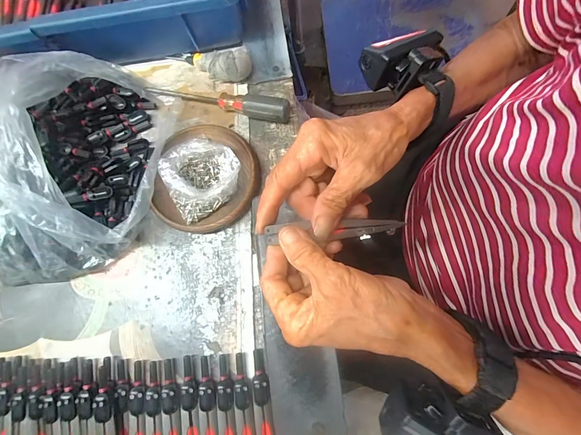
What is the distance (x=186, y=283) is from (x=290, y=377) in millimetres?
132

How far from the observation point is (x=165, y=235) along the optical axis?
31.4cm

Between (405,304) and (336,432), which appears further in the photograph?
(336,432)

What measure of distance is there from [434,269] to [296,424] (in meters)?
0.196

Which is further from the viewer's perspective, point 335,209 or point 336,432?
point 336,432

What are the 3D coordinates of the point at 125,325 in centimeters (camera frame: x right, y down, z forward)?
(-16.2, 10.6, 29.3)

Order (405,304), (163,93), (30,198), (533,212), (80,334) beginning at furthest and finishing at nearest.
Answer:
(163,93), (80,334), (30,198), (533,212), (405,304)

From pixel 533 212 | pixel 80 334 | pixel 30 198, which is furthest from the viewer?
pixel 80 334

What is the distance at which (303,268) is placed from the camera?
19.4 cm

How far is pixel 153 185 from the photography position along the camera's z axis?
12.12 inches

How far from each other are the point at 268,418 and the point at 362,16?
3.839 ft

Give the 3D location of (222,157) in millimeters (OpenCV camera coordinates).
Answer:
(-71, -63, 312)

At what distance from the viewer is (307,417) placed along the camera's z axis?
0.245 m

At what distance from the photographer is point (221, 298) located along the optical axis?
0.290 metres

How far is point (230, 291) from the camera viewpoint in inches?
11.47

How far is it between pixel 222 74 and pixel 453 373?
34.4 cm

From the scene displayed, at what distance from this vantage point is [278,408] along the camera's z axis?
24.9 centimetres

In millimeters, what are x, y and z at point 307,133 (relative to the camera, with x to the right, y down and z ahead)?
(11, -57, 200)

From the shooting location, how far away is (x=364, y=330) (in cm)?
16.8

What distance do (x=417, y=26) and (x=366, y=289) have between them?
113.2cm

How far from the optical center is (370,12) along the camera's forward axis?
3.309 ft

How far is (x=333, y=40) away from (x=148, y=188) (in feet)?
3.063

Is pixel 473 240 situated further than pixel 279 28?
No
